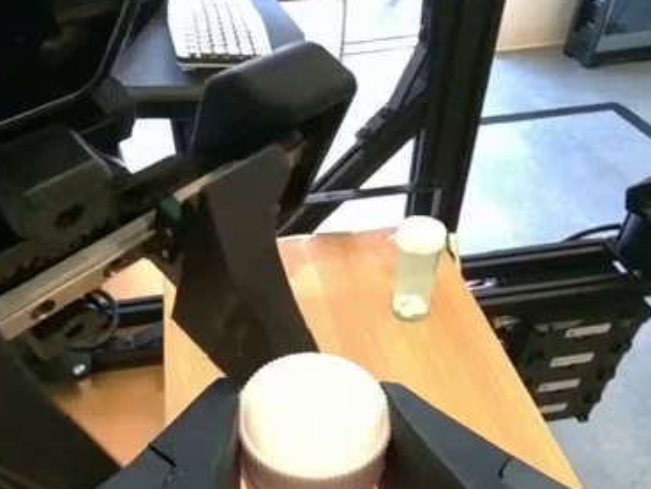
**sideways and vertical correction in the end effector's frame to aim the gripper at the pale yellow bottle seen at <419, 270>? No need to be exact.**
Right: 0.08 metres, down: 0.03 metres.

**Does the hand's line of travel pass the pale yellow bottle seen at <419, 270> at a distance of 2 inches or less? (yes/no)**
No

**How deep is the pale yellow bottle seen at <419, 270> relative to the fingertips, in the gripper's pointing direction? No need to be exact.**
Approx. 0.22 metres.

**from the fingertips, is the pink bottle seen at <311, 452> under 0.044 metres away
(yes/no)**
Yes

